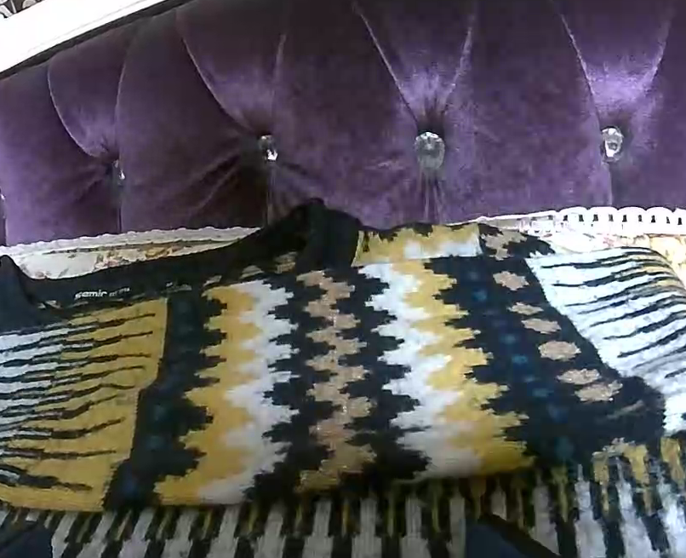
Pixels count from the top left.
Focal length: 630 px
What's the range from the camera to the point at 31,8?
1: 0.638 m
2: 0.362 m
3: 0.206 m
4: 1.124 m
2: 0.362 m
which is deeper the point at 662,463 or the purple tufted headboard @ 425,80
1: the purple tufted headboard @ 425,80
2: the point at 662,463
1: the purple tufted headboard @ 425,80
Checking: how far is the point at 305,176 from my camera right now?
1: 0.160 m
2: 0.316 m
2: 0.316 m
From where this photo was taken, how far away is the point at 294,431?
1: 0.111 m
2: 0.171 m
2: 0.171 m
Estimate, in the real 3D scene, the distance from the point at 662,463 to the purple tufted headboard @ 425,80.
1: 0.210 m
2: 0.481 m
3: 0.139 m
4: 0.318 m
1: 0.210 m
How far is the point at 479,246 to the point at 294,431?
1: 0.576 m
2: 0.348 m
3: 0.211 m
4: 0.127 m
4: 0.127 m
